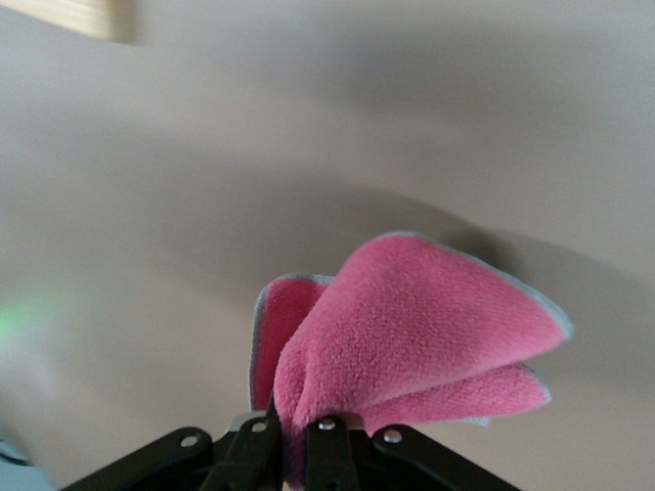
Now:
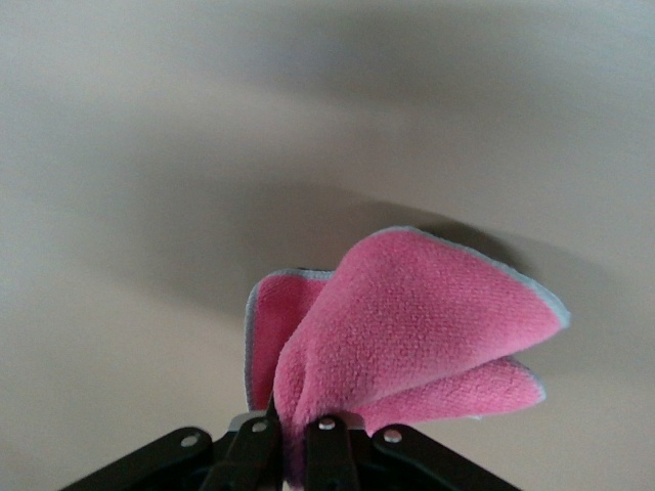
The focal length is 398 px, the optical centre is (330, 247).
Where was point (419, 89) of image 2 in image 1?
out of view
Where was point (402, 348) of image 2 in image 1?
moved
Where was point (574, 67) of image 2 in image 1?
out of view
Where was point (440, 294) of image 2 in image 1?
moved
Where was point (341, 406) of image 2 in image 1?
moved
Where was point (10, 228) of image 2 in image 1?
hidden
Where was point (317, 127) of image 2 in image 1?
out of view
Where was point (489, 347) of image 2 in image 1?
moved
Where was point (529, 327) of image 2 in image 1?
moved
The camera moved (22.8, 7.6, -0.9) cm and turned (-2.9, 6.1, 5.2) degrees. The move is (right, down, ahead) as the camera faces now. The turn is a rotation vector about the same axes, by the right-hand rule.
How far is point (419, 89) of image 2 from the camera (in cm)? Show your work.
In image 1: out of view, so can't triangulate
Depth: about 17.0 cm
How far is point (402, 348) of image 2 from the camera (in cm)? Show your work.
In image 1: it moved, so can't triangulate
Depth: about 13.7 cm
